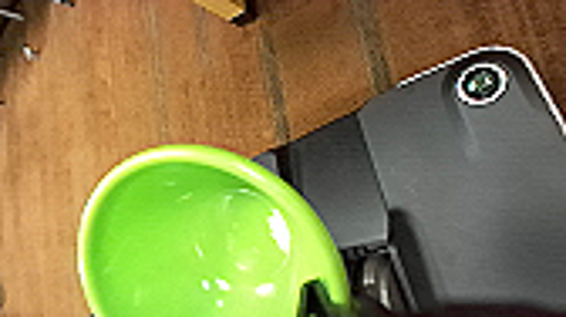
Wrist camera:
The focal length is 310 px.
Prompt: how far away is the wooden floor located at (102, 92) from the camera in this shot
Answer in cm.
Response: 140.5 cm

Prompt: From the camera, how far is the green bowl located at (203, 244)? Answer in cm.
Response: 16.7 cm

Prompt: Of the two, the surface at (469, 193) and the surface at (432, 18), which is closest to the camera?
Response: The surface at (469, 193)

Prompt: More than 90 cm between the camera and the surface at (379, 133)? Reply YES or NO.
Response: NO

